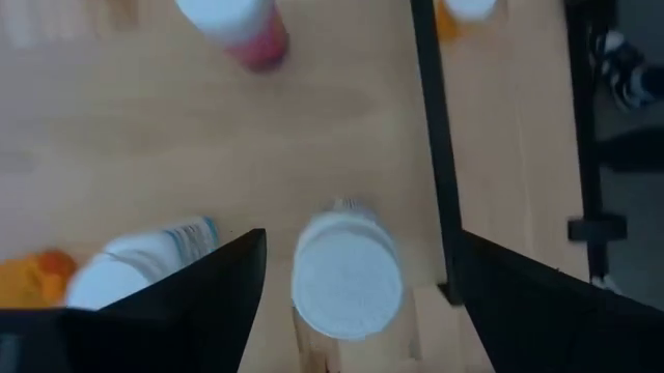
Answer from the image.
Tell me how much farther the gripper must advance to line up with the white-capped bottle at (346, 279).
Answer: 16 millimeters
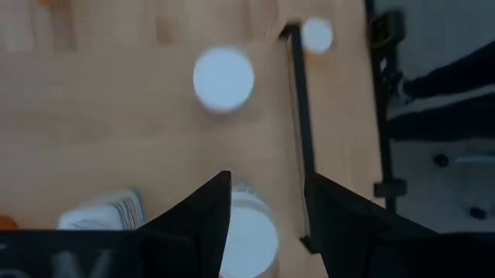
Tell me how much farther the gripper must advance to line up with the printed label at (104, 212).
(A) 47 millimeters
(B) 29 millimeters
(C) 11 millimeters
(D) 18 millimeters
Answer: B
